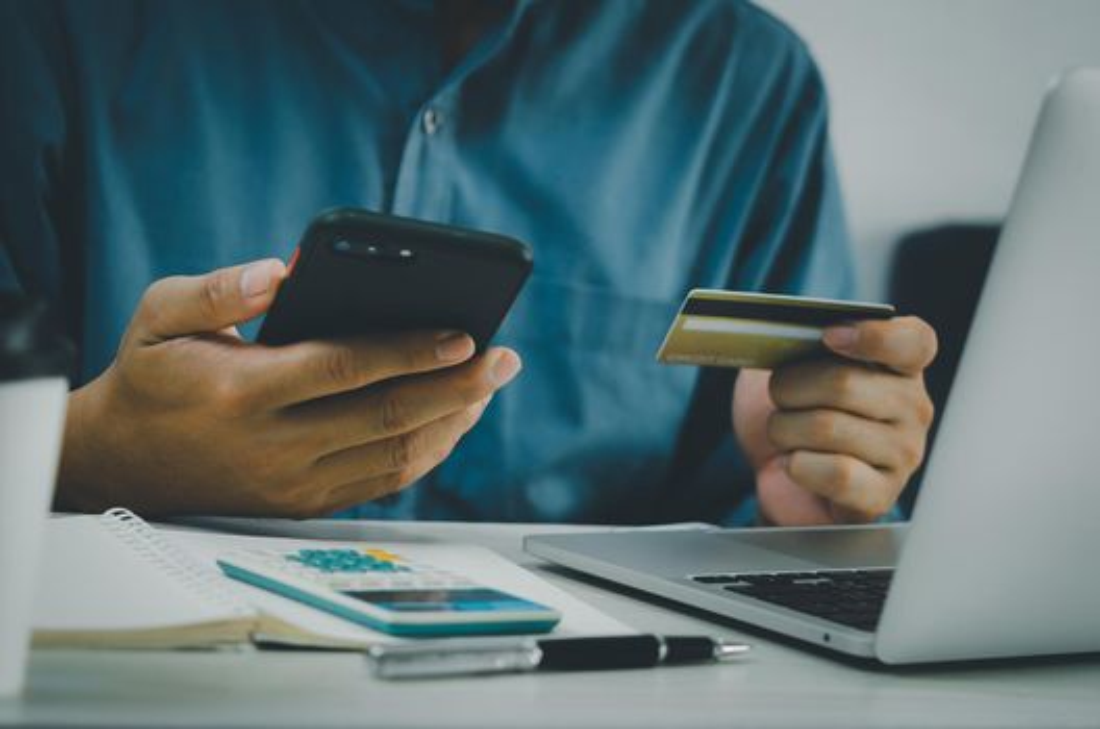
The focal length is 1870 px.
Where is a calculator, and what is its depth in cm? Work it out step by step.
Position in the image: (388, 590)
Edges: (217, 561), (555, 623)
Size in the image = √((555 - 217)² + (623 - 561)²) = 344 px
True size ≈ 10.4 cm
Distance from the camera = focal length × true size / size in the image = 1870 × 10.4 / 344 = 56.5 cm
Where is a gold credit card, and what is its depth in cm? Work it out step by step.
Position in the image: (755, 328)
Edges: (665, 338), (894, 313)
Size in the image = √((894 - 665)² + (338 - 313)²) = 230 px
True size ≈ 9.7 cm
Distance from the camera = focal length × true size / size in the image = 1870 × 9.7 / 230 = 78.9 cm
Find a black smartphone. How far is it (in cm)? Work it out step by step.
Position in the image: (394, 280)
Edges: (280, 288), (530, 269)
Size in the image = √((530 - 280)² + (288 - 269)²) = 251 px
True size ≈ 8.9 cm
Distance from the camera = focal length × true size / size in the image = 1870 × 8.9 / 251 = 66.3 cm
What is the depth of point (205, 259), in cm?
104.7
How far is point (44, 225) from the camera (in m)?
1.014
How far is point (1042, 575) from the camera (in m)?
0.569
